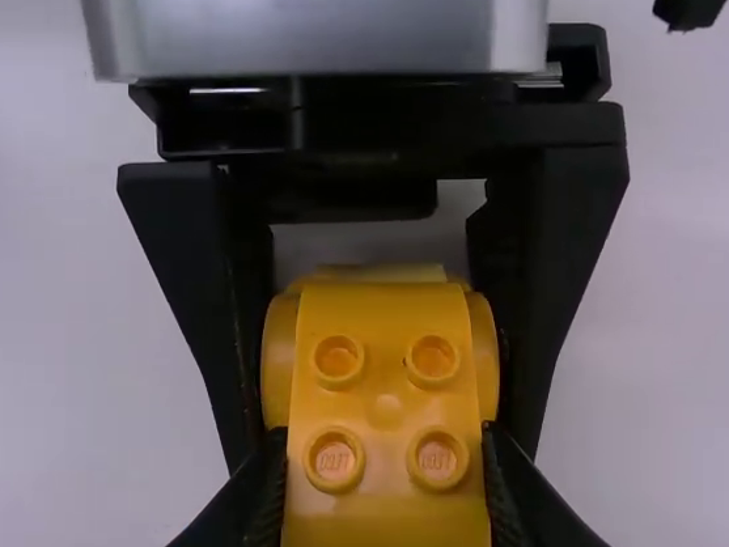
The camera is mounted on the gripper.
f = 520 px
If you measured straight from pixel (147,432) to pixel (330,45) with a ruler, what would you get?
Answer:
119 millimetres
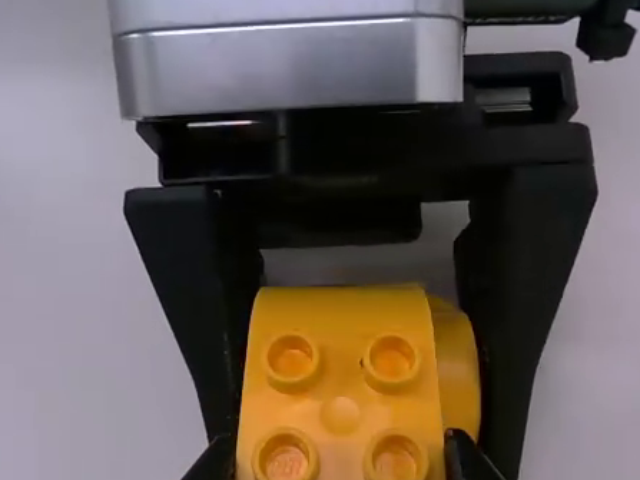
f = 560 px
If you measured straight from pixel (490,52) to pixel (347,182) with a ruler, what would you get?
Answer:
166 millimetres
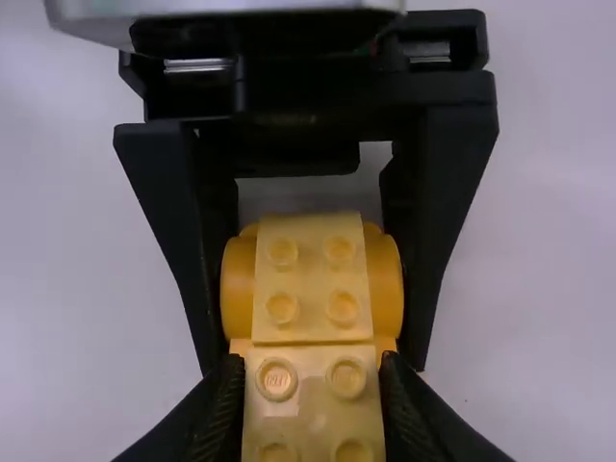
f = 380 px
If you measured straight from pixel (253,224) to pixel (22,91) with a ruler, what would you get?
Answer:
178 millimetres
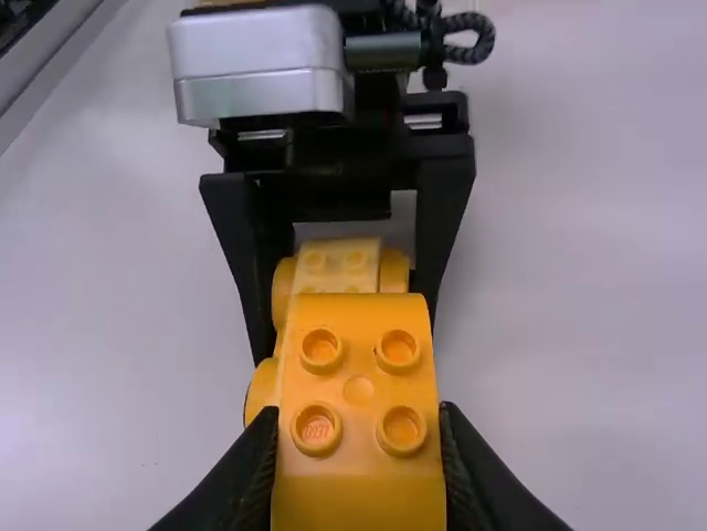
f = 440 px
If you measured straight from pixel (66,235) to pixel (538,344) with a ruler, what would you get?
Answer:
264 millimetres
